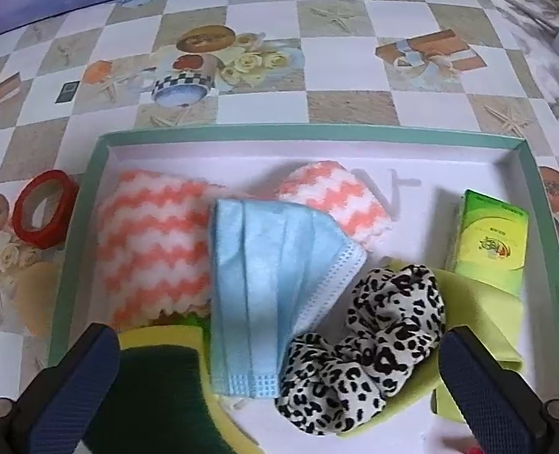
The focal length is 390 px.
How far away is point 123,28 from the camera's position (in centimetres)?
32.4

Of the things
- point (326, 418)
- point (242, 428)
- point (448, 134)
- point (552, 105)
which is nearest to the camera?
point (326, 418)

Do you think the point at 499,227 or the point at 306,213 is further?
the point at 499,227

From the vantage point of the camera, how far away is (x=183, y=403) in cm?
13.6

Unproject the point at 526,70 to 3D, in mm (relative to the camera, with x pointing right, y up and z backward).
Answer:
(232, 144, -283)

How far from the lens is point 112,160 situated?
24.0 centimetres

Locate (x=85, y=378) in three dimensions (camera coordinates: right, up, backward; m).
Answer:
(-0.048, -0.038, -0.082)

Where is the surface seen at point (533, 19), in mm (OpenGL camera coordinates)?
(292, 234, -318)

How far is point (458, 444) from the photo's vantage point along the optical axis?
0.567ft

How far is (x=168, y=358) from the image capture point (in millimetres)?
135

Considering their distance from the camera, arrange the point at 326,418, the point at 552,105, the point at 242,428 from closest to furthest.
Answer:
the point at 326,418 → the point at 242,428 → the point at 552,105

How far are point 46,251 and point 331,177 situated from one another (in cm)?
19.8

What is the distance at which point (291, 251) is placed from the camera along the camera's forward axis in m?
0.167

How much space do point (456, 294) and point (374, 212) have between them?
0.226 feet

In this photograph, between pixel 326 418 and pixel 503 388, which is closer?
pixel 503 388

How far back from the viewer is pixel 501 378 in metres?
0.075

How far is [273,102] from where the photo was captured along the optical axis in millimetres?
273

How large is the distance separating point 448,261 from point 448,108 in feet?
0.421

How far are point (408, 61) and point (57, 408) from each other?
1.057 feet

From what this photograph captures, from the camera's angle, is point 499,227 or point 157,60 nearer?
point 499,227

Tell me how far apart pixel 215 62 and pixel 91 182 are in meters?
0.145

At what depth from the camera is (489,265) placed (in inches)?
7.44

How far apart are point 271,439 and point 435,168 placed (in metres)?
0.197
